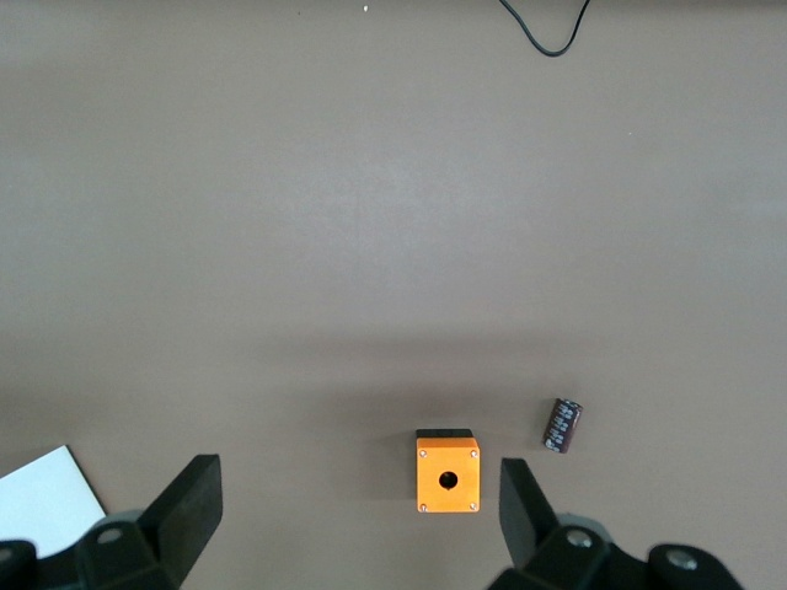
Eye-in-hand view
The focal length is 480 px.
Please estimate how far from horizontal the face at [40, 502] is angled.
89°

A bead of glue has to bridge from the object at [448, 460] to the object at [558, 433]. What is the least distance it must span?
9.0 cm

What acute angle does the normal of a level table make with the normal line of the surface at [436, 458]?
4°

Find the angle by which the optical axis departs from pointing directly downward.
5°

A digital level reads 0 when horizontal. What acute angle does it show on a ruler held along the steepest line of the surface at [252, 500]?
0°

